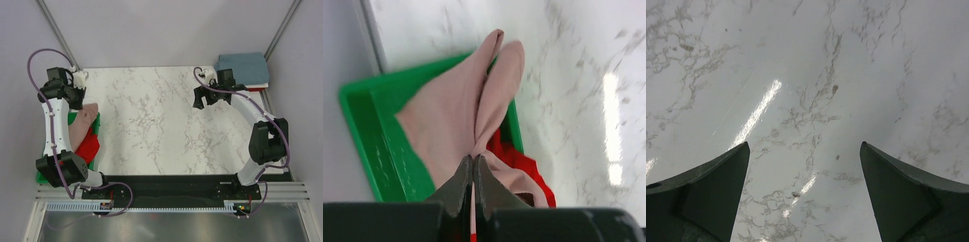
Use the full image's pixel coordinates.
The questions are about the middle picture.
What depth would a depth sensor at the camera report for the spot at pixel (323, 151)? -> ~29.8 cm
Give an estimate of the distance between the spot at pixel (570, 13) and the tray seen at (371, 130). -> ~34.1 cm
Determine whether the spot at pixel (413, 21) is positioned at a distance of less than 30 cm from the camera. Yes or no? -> no
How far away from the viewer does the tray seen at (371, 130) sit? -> ~36.8 cm
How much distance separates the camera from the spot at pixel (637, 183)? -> ~37.2 cm
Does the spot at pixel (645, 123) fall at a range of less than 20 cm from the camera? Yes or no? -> no
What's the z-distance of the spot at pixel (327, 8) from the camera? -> ~34.0 cm
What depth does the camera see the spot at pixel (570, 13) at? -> ~32.9 cm
